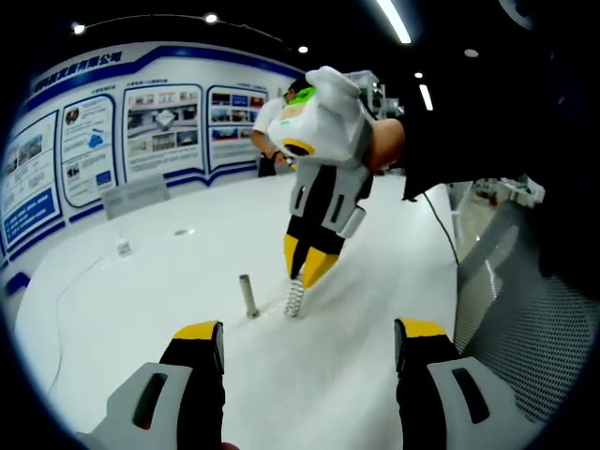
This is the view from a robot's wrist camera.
(1) Roughly how far is point <258, 278> from point <326, 225> in the actual scene?
Solution: 165 millimetres
(2) From where this photo was taken, how far away is point <258, 278>?
Solution: 295 millimetres
(3) Judging from the image, how far is point <247, 100> from point <281, 74>?
Solution: 838 millimetres
(4) Of point <343, 80> and point <281, 74>, which lies nearer to the camera?
Solution: Point <343, 80>
(5) Give the depth of point <326, 225> relative to the camera.
Solution: 182 millimetres
(6) Is point <281, 139> in front of point <214, 173>, as seen from the camera? Answer yes or no.
Solution: Yes
(7) depth of point <247, 100>
Solution: 2162 millimetres
